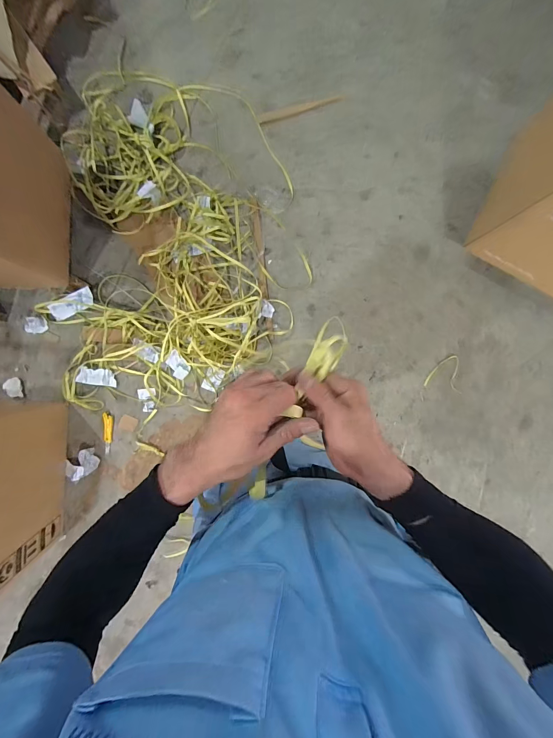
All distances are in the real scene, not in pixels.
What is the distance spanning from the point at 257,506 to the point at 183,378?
1.12m

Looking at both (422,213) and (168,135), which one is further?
(422,213)

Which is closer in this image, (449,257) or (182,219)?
(182,219)

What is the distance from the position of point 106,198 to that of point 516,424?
2.16 m

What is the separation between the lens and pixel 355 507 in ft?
1.10

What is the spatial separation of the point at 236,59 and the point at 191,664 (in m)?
1.94

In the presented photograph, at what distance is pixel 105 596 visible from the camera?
32.4cm

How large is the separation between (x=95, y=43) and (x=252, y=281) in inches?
46.95

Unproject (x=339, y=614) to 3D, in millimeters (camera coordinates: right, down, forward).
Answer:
(45, 175, 220)

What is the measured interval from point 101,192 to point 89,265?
11.92 inches

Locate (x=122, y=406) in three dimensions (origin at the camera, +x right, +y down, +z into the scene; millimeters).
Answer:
(-702, 172, 1405)

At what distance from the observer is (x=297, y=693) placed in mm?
167

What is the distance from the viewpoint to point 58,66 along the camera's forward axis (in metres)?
1.25

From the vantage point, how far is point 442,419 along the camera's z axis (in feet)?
4.88

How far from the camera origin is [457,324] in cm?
153.7

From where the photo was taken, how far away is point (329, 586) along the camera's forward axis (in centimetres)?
24.5

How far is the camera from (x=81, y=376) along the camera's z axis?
1347 mm

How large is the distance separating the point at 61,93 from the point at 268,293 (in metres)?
1.16

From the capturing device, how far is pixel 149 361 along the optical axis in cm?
131.9

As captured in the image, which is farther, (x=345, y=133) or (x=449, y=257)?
(x=449, y=257)

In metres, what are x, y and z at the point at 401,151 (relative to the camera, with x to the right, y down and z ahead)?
(0.599, -1.038, 1.472)
